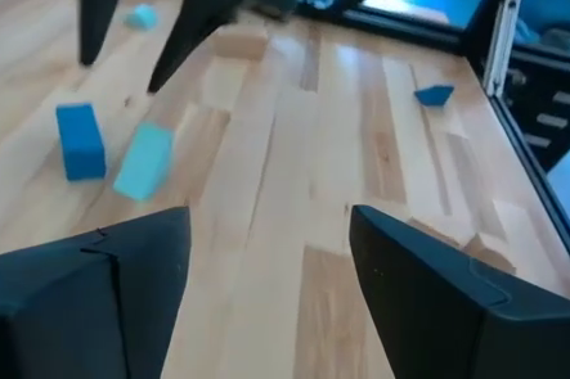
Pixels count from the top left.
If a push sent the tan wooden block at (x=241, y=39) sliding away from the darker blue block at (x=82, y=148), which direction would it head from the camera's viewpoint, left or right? Right.
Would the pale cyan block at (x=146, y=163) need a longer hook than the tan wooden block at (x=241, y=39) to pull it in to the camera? No.
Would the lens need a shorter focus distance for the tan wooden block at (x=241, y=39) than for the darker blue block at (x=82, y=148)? No.
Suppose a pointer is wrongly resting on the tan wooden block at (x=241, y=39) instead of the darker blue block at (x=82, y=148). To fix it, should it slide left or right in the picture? Left.
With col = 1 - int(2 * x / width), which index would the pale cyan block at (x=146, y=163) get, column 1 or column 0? Column 1.
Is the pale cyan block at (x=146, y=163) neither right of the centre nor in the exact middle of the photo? Yes.
